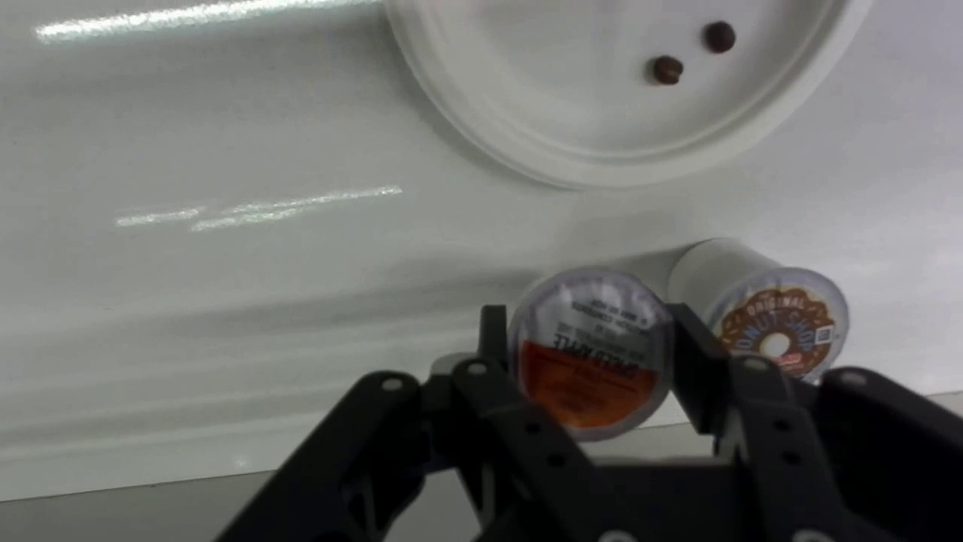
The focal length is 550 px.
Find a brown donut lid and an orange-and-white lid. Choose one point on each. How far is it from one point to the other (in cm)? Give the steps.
Brown donut lid: pixel (775, 323), depth ≈ 17.2 cm
Orange-and-white lid: pixel (593, 383), depth ≈ 16.3 cm
Offset across the image ≈ 6.1 cm
Depth offset = 17.2 - 16.3 = 0.9 cm
Total distance = √(offset across the image² + depth offset²) = √(6.1² + 0.9²) = 6.2 cm
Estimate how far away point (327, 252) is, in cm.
20.7
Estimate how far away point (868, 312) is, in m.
0.228
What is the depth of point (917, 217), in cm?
21.1
